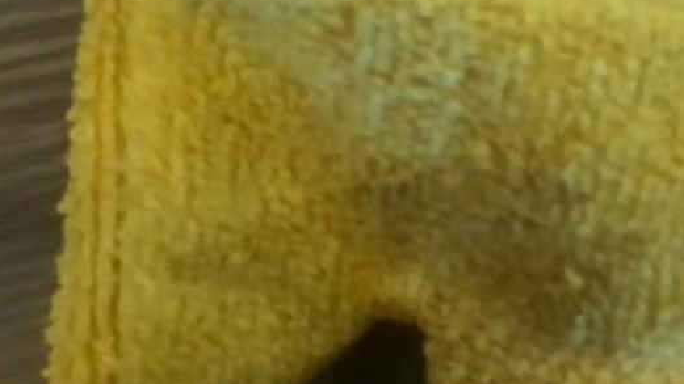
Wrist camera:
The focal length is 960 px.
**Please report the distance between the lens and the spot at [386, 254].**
Estimated at 13.6 centimetres.

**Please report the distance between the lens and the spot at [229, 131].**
Estimated at 13.1 centimetres.

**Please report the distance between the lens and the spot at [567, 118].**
Estimated at 12.5 centimetres.

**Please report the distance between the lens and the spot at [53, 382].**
Estimated at 13.9 centimetres.

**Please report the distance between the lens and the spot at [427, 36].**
Estimated at 12.2 centimetres.

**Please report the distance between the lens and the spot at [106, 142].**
Estimated at 13.1 centimetres.

